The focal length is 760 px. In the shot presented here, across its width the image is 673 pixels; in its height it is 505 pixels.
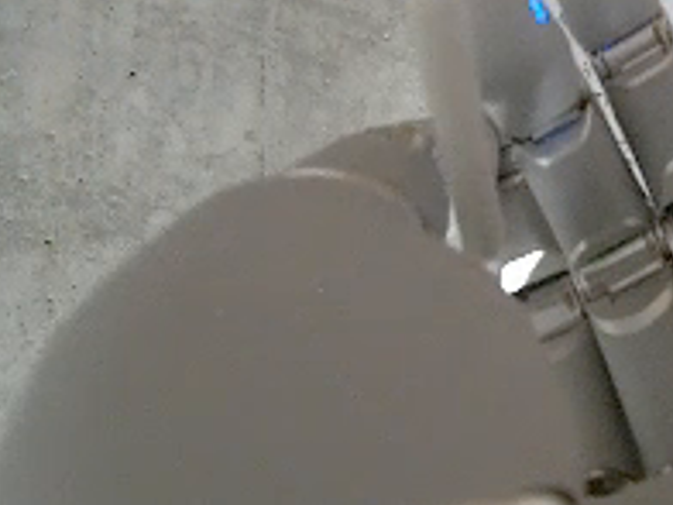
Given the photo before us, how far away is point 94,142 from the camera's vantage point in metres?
0.83

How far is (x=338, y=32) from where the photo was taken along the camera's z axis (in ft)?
3.06

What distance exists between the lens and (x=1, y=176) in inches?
31.36

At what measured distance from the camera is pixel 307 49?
36.00 inches
